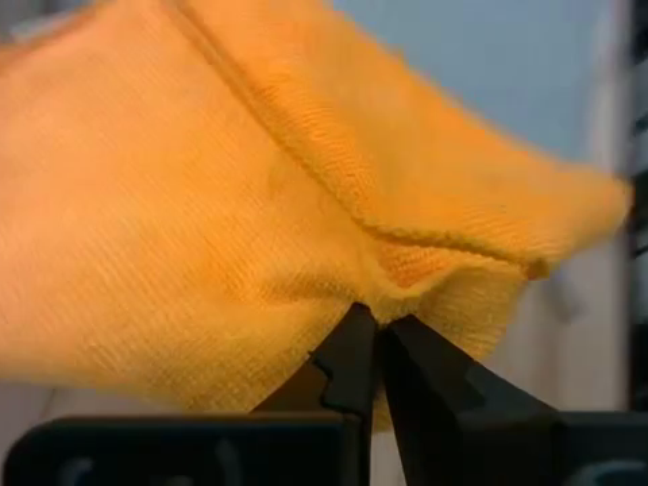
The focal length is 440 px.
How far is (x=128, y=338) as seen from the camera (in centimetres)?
10.6

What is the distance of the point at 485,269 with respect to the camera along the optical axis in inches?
4.55

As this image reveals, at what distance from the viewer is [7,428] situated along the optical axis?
7.56 inches

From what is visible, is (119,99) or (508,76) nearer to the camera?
(119,99)

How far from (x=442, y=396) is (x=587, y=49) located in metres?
0.47

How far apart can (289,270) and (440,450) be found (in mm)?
62

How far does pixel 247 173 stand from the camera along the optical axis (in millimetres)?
131

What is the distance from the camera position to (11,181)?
0.13m

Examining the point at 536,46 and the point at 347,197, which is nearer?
the point at 347,197

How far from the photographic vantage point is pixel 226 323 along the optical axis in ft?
0.35

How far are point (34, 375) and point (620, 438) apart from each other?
12.7 cm

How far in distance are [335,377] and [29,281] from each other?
91 mm

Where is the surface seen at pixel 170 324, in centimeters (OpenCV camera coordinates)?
(-3.7, 2.0, 10.6)

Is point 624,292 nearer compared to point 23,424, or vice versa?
point 23,424

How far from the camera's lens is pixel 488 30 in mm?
365

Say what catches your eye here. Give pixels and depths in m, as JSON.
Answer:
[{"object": "cloth", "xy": [267, 218], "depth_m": 0.122}]

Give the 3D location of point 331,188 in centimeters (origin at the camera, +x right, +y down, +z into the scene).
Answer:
(0.2, -1.6, 12.8)

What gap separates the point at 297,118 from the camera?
134mm
